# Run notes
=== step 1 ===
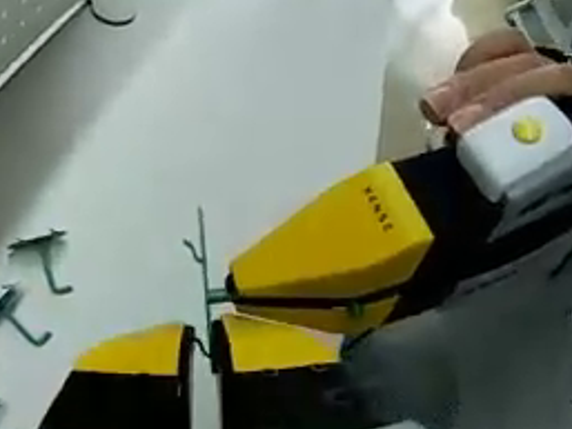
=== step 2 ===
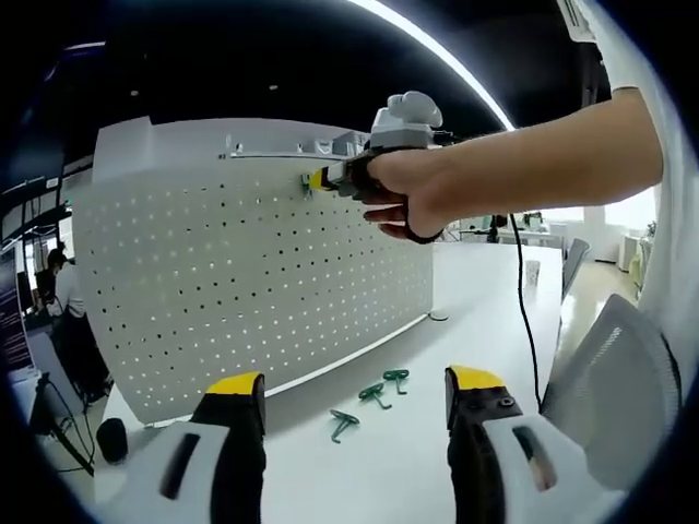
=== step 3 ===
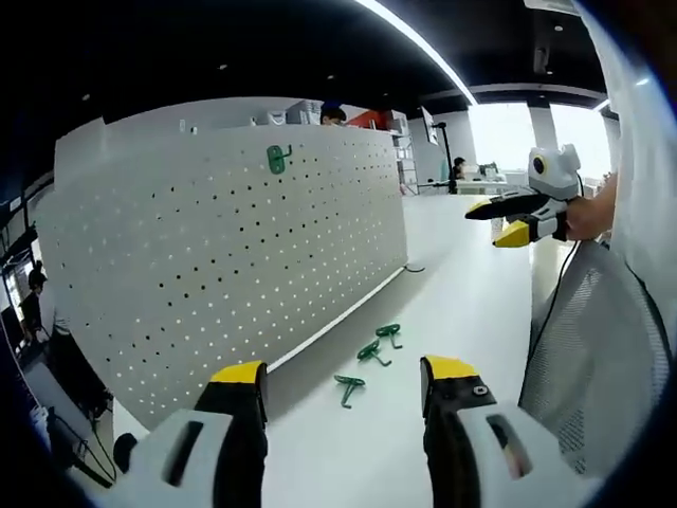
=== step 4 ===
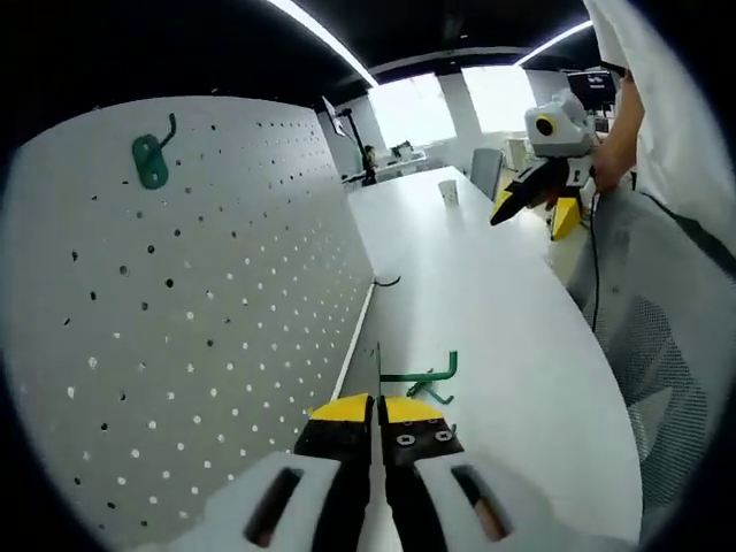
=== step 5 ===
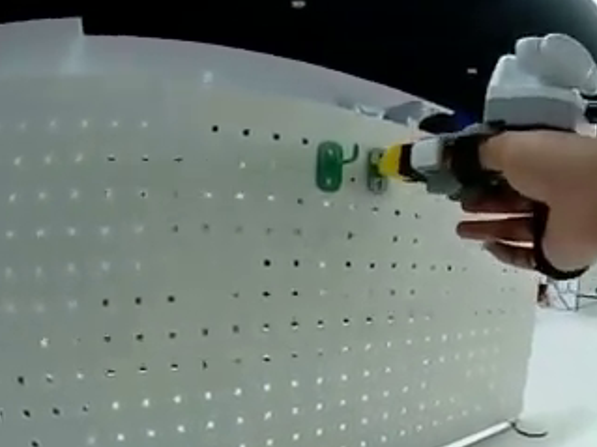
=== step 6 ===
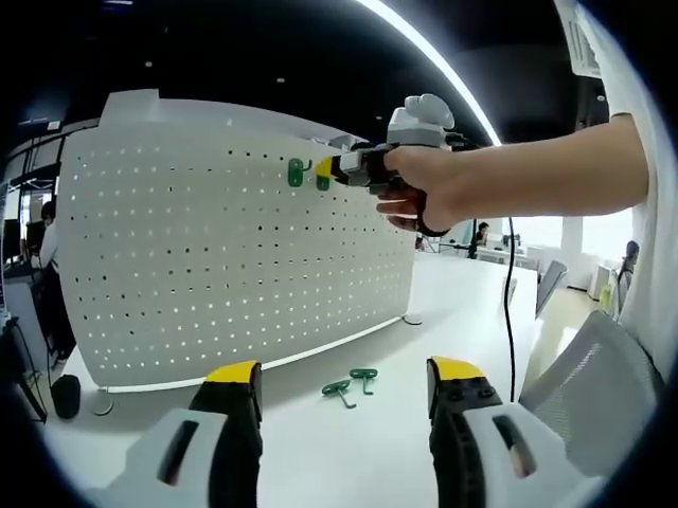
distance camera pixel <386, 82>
It's about 212.0 cm away.

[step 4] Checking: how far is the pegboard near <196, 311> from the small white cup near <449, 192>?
Straight line: 85.4 cm.

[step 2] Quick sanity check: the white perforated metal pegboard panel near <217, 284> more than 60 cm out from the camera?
no

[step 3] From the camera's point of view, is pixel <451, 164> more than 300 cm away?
no

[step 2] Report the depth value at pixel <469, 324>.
51.0 cm.

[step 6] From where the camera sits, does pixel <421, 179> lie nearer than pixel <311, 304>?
yes

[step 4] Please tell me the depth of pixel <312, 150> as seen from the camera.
Close to 33.5 cm.

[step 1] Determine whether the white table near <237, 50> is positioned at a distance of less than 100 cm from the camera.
yes

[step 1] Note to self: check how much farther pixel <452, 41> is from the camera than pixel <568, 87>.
Around 237.3 cm deeper.

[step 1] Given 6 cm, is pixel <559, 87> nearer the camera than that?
no

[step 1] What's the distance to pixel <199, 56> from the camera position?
About 46.0 cm.

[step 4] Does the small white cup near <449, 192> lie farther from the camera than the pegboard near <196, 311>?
yes

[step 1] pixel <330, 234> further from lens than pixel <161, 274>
no

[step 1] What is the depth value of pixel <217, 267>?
Its depth is about 36.2 cm.

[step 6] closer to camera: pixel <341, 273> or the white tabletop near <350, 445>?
The white tabletop near <350, 445>.

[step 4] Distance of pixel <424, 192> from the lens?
110.4 cm, roughly.

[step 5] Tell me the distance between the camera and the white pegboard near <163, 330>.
I'd estimate 28.0 cm.

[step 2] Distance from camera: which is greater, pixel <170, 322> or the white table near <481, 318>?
It's the white table near <481, 318>.

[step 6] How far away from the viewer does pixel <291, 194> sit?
The depth is 31.8 cm.

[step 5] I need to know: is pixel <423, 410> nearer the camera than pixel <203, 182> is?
no

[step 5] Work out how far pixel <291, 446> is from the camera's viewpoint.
Roughly 31.6 cm.

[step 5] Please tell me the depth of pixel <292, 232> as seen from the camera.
Depth: 32.8 cm.

